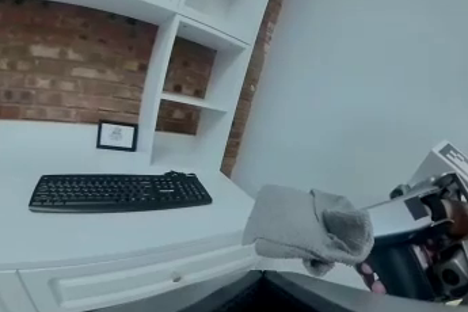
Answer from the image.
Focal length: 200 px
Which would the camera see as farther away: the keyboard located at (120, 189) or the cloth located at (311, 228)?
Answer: The keyboard.
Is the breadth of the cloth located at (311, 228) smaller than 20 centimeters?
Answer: Yes.
